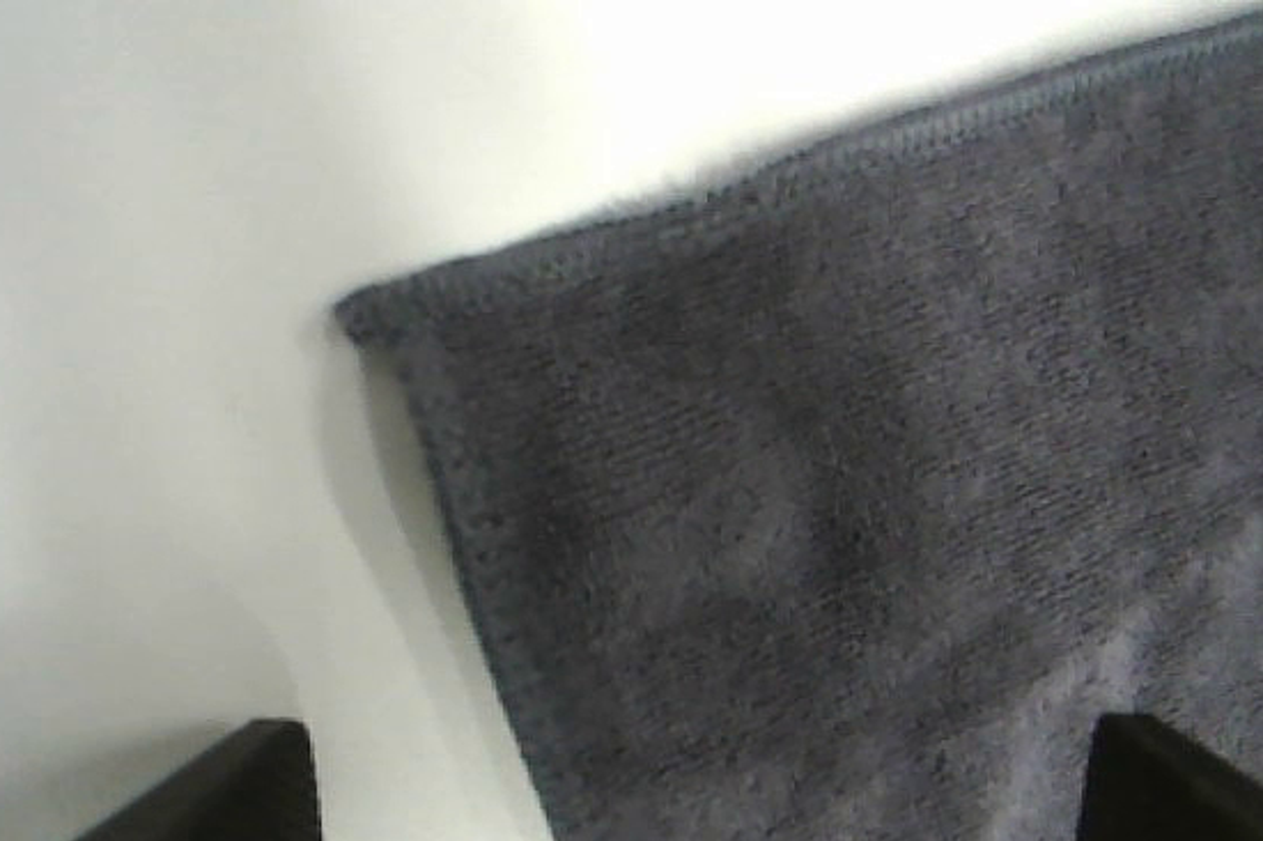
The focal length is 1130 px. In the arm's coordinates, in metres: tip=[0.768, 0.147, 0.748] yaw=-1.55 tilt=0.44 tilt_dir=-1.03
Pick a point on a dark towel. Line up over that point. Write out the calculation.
Dark towel: pixel (1006, 419)
Going straight down, the gripper lands at: (621, 724)
Offset right in the picture ≈ 0.058 m
Offset up in the picture ≈ 0.038 m
Picture right, in the arm's axes = (cos(yaw), sin(yaw)) = (cos(-1.55), sin(-1.55)) = (0.021, -1.000)
Picture up, in the arm's axes = (-sin(yaw), cos(yaw)) = (1.000, 0.021)
Move = offset right * picture right + offset up * picture up = 0.058 * (0.021, -1.000) + 0.038 * (1.000, 0.021) = (0.039, -0.057) m
Goal = tip + move = (0.768, 0.147) + (0.039, -0.057) = (0.807, 0.090) m
Length of the move = sqrt(0.039^2 + (-0.057)^2) = 0.069 m
Lined up already (within 0.02 m)? 0.069 >= 0.02, so no
